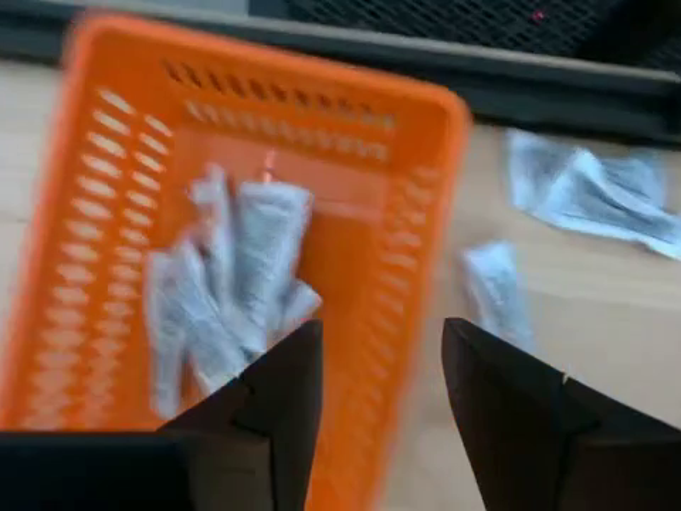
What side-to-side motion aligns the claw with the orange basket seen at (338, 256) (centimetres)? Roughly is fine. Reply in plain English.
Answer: 1 cm to the left to line up with the orange basket seen at (338, 256).
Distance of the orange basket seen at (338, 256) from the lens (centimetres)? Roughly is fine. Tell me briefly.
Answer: Maybe 18 cm.
